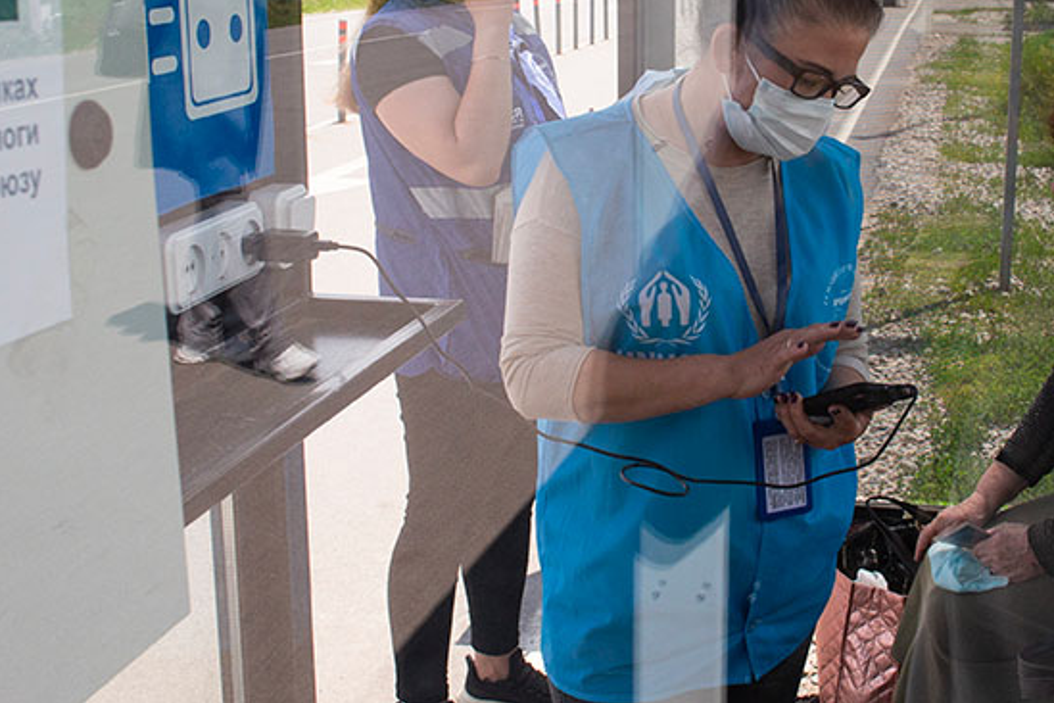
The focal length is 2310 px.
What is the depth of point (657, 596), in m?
3.169
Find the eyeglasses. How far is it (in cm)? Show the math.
Position in the image: (814, 79)
Endpoints: (743, 39), (861, 100)
Apparent span = sqrt((861 - 743)^2 + (100 - 39)^2) = 133 px
Physical span ≈ 17.3 cm
Depth = focal length * physical span / apparent span = 2310 * 17.3 / 133 = 300.5 cm
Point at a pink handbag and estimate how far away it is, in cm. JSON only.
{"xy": [859, 675], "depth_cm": 383.0}
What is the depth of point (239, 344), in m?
2.602
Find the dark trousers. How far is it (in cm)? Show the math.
Position in the image: (457, 527)
Endpoints: (442, 700), (473, 385)
Apparent span = sqrt((473 - 442)^2 + (700 - 385)^2) = 317 px
Physical span ≈ 46.7 cm
Depth = focal length * physical span / apparent span = 2310 * 46.7 / 317 = 340.3 cm
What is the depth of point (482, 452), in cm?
339.3
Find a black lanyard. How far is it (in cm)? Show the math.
Position in the image: (732, 233)
Endpoints: (676, 85), (784, 327)
Apparent span = sqrt((784 - 676)^2 + (327 - 85)^2) = 265 px
Physical span ≈ 35.3 cm
Depth = focal length * physical span / apparent span = 2310 * 35.3 / 265 = 307.7 cm
